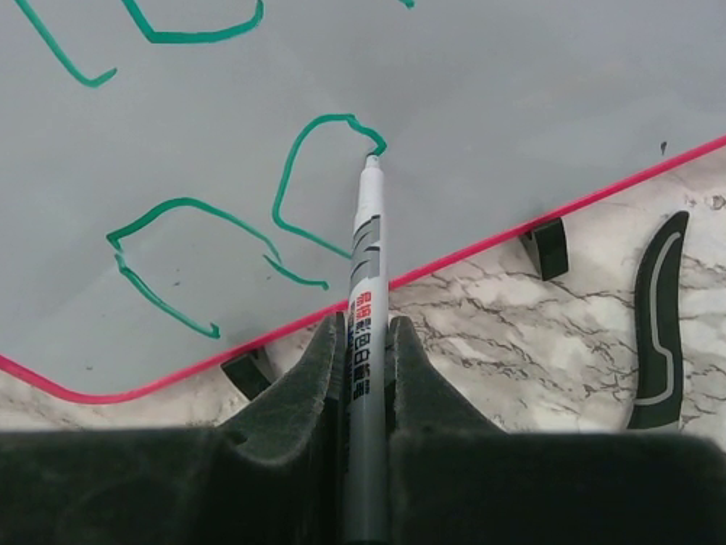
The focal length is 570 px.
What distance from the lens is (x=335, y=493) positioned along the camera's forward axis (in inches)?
3.87

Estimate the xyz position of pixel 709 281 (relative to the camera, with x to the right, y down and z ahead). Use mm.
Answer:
(155, 4, 244)

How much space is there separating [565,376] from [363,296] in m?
0.141

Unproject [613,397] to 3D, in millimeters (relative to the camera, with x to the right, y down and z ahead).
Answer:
(109, 55, 242)

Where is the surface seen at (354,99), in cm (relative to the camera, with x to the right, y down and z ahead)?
(-0.3, -5.3, 17.2)

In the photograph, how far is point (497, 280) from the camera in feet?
0.860

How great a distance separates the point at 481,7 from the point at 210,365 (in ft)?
0.609

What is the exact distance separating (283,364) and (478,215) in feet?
0.383

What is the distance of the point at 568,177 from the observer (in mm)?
224

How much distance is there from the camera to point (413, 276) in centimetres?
24.9

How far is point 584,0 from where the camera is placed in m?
0.163

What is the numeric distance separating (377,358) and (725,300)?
19.5cm

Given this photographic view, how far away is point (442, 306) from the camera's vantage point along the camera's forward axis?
265mm

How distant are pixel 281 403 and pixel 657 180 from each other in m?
0.234

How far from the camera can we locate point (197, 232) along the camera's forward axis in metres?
0.198

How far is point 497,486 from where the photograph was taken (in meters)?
0.033

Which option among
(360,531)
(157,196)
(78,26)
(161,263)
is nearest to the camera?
(360,531)

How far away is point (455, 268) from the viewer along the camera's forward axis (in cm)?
26.7

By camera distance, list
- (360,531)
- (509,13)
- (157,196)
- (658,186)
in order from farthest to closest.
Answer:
(658,186)
(157,196)
(509,13)
(360,531)

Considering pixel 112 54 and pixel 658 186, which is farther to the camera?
pixel 658 186

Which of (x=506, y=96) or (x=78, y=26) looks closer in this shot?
(x=78, y=26)

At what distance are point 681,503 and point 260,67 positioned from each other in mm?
150
